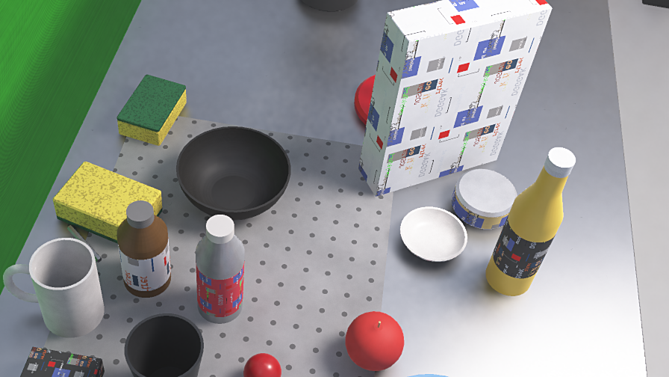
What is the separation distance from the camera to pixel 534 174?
1.237 meters

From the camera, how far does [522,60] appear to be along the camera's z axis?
1091mm

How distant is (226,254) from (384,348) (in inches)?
8.11

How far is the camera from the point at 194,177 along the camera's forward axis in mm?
1146

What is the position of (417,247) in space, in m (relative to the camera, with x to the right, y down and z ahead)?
(0.109, 0.078, 1.125)

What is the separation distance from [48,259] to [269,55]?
1.704 feet

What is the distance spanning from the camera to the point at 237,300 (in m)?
1.006

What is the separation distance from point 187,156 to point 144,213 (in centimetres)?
19.7

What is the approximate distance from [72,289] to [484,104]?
0.565m

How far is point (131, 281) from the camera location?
3.343 feet

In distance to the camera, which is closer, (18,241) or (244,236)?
(244,236)

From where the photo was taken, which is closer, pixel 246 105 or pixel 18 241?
pixel 246 105

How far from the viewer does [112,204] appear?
1.075 m

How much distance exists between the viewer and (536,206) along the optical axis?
0.979 meters

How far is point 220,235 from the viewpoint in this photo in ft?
3.005

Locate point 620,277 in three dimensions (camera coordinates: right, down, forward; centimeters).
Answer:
(37.8, 11.8, 113.3)

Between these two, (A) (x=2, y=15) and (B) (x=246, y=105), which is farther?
(A) (x=2, y=15)

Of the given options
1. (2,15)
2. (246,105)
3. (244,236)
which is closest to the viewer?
(244,236)

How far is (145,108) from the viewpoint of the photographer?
1.195 meters

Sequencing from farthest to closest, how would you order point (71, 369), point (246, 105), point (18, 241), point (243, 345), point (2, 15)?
1. point (18, 241)
2. point (2, 15)
3. point (246, 105)
4. point (243, 345)
5. point (71, 369)

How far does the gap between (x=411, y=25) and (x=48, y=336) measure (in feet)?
1.811

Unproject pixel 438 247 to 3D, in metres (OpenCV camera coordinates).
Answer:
(0.137, 0.078, 1.129)

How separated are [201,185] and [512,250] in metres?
0.418
